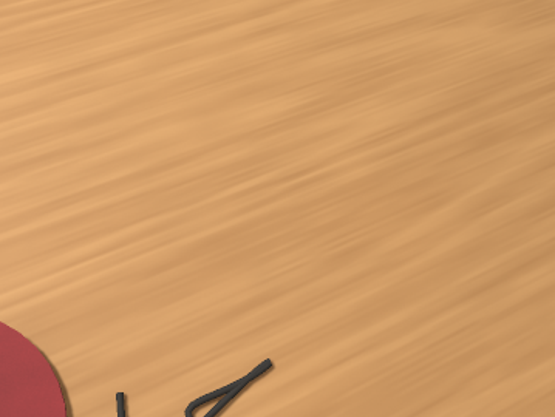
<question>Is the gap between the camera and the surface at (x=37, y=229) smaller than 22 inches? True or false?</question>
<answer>True</answer>
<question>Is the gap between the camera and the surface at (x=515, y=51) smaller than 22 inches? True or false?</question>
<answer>True</answer>
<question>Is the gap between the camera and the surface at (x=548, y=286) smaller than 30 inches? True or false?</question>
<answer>True</answer>
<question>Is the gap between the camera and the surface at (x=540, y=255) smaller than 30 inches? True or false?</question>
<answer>True</answer>
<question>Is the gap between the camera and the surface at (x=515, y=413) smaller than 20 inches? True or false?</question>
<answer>True</answer>
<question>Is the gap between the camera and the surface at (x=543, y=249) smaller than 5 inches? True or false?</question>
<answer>False</answer>
